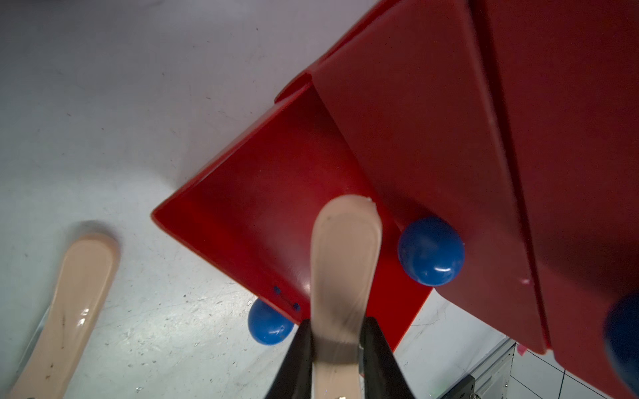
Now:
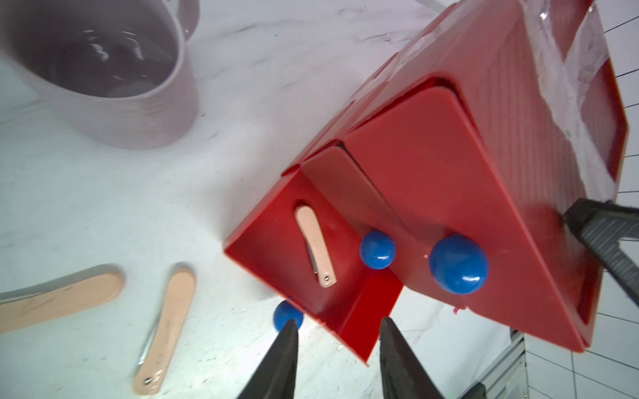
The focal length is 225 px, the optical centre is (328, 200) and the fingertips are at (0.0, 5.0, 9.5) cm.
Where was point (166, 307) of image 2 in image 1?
[60, 293]
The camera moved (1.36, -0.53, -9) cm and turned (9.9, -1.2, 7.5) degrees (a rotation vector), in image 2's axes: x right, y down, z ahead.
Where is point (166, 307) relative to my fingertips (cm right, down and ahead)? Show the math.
Same point in image 1: (60, 293)
Lens distortion: small
Without the rotation = (60, 293) rotated by (-9.9, 1.2, -7.5) degrees = (61, 378)
Disparity in x = 61 − 166 = -105 px
Pixels from centre = 61 − 328 = -267 px
Depth = (focal length × move right − pixels from centre × move ahead) ÷ disparity = (225 × 1.36 − (-267) × (-9)) ÷ (-105) = (306 − 2403) ÷ (-105) = -2097 ÷ (-105) = 20.0 cm
Right of the camera ≈ -14.6 cm
Down from the camera ≈ 8.9 cm
From the fingertips = (right, down, depth) − fingertips = (-14.6, 8.9, 20.0) − (0.0, 5.0, 9.5) = (-14.6, 3.9, 10.5) cm
Between the fingers? no
